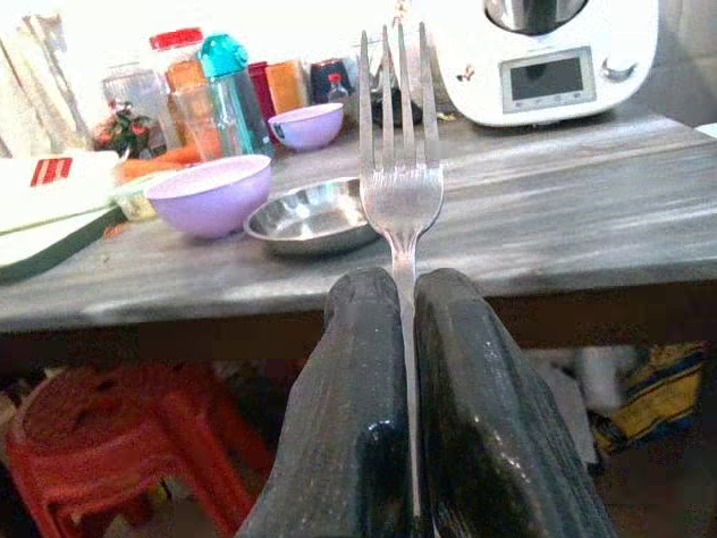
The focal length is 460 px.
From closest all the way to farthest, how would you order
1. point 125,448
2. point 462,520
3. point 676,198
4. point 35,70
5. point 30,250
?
1. point 462,520
2. point 676,198
3. point 30,250
4. point 125,448
5. point 35,70

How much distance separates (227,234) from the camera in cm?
48.8

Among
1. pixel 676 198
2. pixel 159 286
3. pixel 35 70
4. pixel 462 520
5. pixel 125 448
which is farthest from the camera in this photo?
pixel 35 70

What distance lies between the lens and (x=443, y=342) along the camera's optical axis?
7.0cm

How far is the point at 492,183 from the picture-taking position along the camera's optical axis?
0.478 m

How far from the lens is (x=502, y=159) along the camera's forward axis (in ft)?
1.788

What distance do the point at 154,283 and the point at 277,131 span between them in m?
0.454

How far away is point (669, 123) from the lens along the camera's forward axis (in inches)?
21.59

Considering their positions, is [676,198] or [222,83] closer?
[676,198]

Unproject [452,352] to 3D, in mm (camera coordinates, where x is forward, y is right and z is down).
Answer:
(67, 14, 12)

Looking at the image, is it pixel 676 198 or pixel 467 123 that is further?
pixel 467 123

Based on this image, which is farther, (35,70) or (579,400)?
(35,70)

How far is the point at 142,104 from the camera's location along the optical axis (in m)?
0.943

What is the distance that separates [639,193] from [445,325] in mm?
389

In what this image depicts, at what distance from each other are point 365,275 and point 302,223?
37.8cm

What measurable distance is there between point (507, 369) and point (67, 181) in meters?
0.723

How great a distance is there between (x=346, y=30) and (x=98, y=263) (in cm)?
67.1

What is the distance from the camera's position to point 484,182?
1.594 ft

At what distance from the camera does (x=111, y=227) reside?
0.620 m

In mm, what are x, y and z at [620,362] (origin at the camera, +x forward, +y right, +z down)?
(837, 474, 170)

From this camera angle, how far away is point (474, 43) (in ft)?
2.166

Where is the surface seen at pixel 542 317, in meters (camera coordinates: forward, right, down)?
(0.325, 0.130, 0.034)

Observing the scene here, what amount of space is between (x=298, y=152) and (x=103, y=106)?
1.871ft
